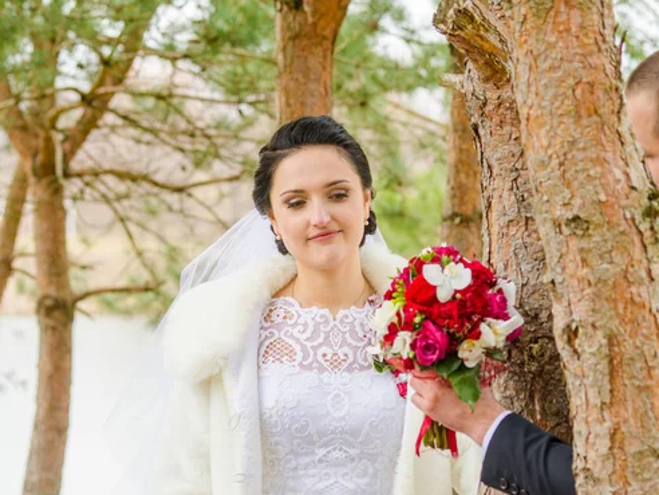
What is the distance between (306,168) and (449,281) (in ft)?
3.22

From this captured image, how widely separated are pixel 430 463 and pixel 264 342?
0.60 metres

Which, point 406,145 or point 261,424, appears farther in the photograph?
point 406,145

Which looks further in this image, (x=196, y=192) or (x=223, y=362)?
(x=196, y=192)

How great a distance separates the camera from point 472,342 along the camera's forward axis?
2.08 meters

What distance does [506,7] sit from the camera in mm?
1876

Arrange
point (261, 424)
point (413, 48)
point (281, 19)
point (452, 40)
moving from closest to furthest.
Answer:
point (452, 40) → point (261, 424) → point (281, 19) → point (413, 48)

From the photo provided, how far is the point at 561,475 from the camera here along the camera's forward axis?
193 centimetres

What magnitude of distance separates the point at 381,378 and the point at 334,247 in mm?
420

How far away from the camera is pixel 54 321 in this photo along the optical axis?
800 cm

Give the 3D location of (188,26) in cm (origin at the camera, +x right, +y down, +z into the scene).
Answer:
(-92, -143, 681)

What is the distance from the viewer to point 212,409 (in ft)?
10.1

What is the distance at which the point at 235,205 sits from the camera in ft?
29.9

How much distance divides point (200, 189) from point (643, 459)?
7745 millimetres

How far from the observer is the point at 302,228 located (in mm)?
2982

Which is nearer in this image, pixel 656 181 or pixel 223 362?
pixel 656 181

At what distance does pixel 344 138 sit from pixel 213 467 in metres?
1.03

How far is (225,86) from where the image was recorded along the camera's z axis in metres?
7.37

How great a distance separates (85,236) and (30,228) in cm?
692

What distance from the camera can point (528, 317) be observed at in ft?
7.72

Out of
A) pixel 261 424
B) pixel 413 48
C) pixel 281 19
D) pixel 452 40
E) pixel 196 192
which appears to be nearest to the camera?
pixel 452 40

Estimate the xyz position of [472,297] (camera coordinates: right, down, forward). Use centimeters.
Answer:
(29, 10, 215)

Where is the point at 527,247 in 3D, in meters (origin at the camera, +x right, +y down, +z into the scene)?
(0.45, 0.00, 2.40)
